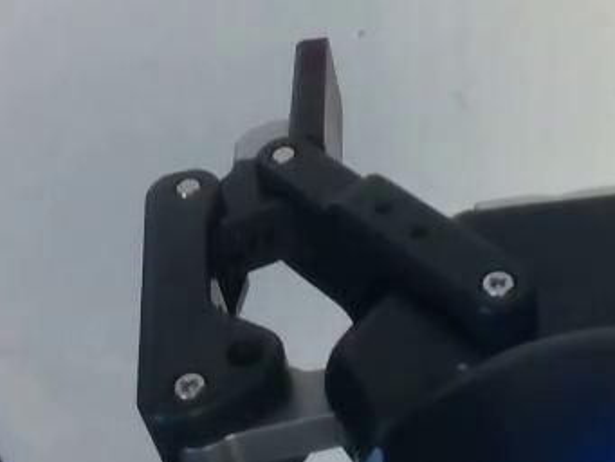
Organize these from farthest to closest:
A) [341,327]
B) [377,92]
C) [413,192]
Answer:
[341,327] → [413,192] → [377,92]

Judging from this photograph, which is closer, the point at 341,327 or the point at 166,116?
the point at 166,116

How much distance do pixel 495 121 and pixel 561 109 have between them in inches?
1.22

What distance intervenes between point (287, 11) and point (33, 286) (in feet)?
0.76

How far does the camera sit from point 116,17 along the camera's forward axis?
1.598 feet

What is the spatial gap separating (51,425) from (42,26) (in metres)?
0.29

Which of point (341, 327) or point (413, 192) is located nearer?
point (413, 192)

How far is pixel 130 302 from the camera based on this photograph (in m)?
0.61

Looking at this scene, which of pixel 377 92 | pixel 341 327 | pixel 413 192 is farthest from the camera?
pixel 341 327

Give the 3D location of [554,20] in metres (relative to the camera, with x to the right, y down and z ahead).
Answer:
(0.106, -0.090, 0.462)

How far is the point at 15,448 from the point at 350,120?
1.134ft

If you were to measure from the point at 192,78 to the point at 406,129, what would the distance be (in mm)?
101

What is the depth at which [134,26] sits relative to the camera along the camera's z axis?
489 mm

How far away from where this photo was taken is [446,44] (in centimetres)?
47.6

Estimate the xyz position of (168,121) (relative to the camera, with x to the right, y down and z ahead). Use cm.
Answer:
(-6.5, -5.2, 52.3)

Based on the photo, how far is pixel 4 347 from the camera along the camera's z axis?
0.65 meters

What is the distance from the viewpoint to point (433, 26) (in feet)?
1.54

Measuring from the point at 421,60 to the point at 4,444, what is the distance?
0.39 meters

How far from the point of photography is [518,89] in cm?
48.7

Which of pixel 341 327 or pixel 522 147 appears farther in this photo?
pixel 341 327

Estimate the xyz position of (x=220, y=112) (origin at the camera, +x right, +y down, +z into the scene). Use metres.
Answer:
(-0.040, -0.055, 0.516)

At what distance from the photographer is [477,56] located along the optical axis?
0.48 meters

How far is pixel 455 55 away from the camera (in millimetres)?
479
